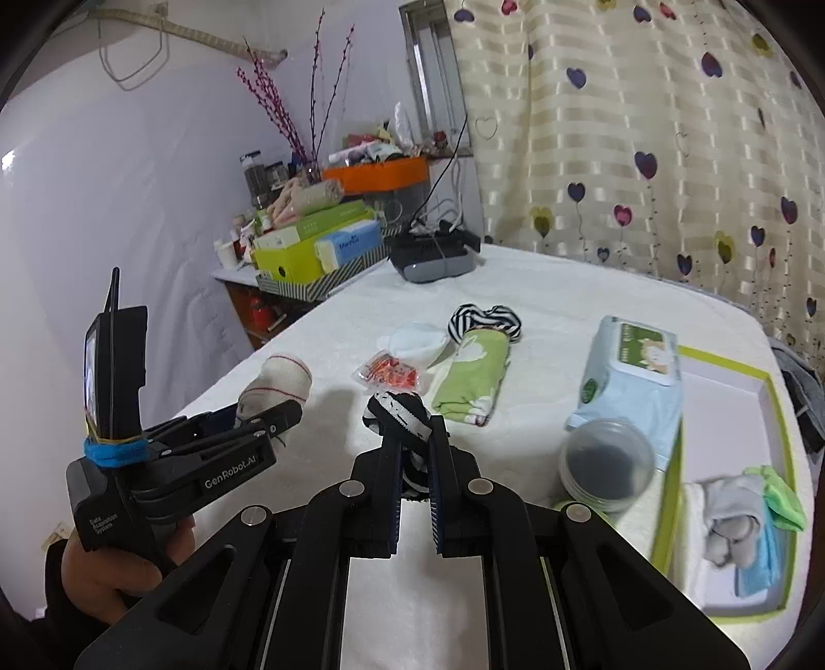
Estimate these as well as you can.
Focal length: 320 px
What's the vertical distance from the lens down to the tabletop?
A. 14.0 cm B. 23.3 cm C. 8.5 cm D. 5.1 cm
B. 23.3 cm
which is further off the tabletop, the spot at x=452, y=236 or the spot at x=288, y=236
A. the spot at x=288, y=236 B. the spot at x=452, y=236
A. the spot at x=288, y=236
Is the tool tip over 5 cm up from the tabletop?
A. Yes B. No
A. Yes
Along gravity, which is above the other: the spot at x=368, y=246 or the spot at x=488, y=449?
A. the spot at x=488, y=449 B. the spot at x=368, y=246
B. the spot at x=368, y=246
